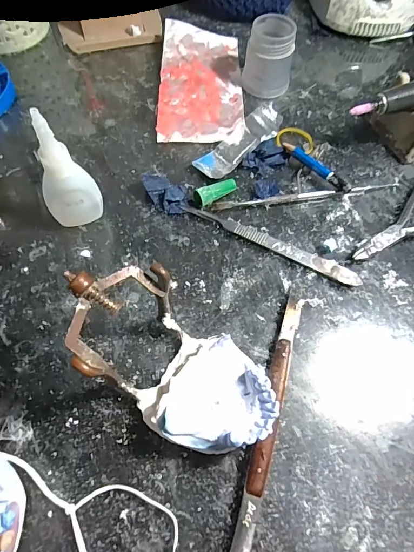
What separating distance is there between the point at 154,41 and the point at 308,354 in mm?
337

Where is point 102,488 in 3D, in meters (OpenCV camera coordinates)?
(-0.054, 0.110, 0.189)

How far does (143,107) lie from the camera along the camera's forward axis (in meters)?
0.325

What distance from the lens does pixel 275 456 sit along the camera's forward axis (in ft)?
0.662

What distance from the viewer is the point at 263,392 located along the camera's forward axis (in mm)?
193

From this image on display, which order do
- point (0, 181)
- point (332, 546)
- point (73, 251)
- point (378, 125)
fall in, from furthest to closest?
1. point (378, 125)
2. point (0, 181)
3. point (73, 251)
4. point (332, 546)

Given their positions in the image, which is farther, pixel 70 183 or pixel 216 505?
pixel 70 183

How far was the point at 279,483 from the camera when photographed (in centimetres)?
19.6

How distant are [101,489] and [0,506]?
0.048 m

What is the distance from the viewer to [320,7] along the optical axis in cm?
38.2

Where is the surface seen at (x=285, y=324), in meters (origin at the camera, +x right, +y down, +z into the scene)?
(0.049, 0.031, 0.231)

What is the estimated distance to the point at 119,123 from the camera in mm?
317

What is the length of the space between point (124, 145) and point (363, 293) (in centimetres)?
22.0

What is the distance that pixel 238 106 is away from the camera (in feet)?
1.064

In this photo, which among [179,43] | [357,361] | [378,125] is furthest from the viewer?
[179,43]

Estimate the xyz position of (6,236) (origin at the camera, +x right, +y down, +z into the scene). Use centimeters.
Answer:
(-14.2, -2.8, 26.0)

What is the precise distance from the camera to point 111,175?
290 millimetres

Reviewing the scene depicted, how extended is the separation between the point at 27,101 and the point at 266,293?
0.271 meters

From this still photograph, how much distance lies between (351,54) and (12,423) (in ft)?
1.462

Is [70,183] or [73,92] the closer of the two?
[70,183]

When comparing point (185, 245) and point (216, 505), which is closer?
point (216, 505)

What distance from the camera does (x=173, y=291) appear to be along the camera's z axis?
9.64 inches

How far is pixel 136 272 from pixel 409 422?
17.8cm
